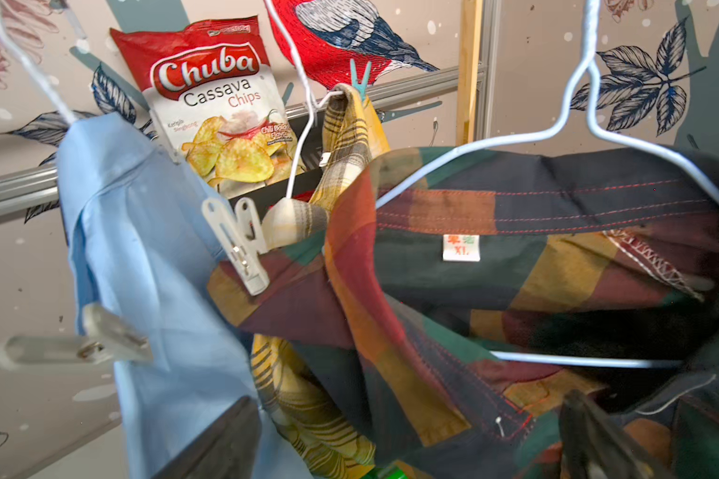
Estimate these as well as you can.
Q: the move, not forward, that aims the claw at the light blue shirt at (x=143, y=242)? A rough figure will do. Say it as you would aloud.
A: Left one hundred forty-four millimetres / up two millimetres.
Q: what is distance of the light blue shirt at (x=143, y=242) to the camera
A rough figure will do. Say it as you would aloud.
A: One hundred seventy-five millimetres.
